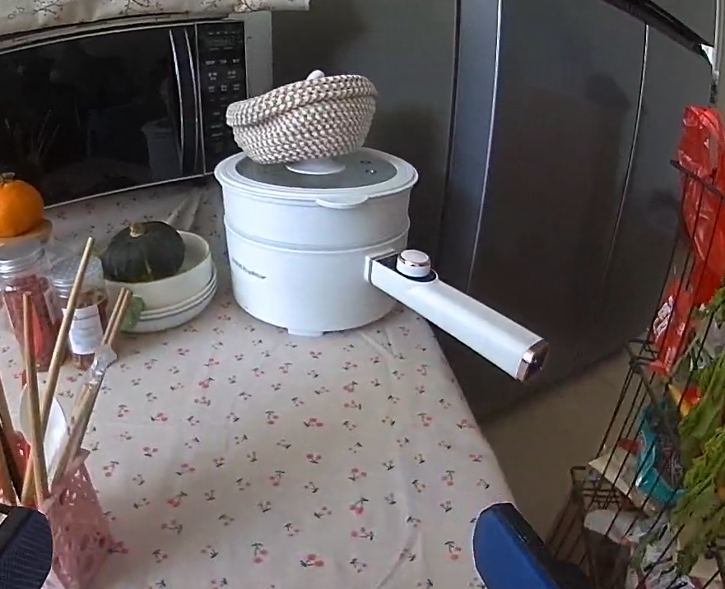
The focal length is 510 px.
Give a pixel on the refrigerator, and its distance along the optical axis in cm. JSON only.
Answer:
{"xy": [550, 75], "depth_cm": 60.3}

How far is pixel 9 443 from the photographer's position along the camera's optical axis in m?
0.272

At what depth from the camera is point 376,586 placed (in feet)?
1.036

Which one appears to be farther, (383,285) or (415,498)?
(383,285)

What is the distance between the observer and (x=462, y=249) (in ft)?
2.221

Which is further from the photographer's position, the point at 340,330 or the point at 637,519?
the point at 340,330

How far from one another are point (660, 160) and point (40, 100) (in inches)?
42.51

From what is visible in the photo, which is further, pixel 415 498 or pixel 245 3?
pixel 245 3

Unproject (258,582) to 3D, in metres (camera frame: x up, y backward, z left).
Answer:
(-0.202, -0.309, 0.067)

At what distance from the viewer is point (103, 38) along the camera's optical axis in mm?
549

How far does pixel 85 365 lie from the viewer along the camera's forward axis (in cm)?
48.9

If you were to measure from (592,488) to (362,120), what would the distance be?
49.3 cm

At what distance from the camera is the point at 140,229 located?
0.555m

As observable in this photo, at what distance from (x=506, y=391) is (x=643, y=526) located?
1.698 ft

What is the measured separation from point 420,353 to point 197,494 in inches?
11.76

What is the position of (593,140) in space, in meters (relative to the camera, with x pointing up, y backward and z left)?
(0.247, -0.715, -0.369)

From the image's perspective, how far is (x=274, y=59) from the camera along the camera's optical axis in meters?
0.975

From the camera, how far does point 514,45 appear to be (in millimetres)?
546
